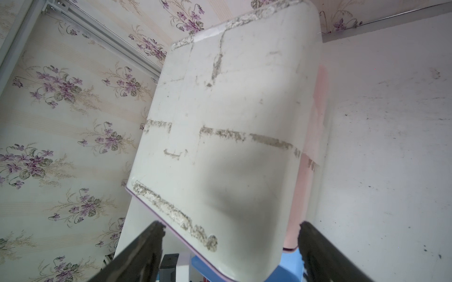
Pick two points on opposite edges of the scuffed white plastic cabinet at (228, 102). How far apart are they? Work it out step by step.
Actual size ≈ 18.8 cm
Opposite edges: (197, 253), (247, 13)
Apparent size = √((247 − 197)² + (253 − 13)²) = 245 px
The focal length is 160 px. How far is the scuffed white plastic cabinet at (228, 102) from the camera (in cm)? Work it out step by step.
Depth = focal length × actual size / apparent size = 160 × 18.8 / 245 = 12.3 cm
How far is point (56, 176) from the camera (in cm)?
49.9
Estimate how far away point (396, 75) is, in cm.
25.5
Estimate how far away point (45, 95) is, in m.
0.467
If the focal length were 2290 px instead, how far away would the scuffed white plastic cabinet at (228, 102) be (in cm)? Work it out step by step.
Depth = focal length × actual size / apparent size = 2290 × 18.8 / 245 = 175.7 cm
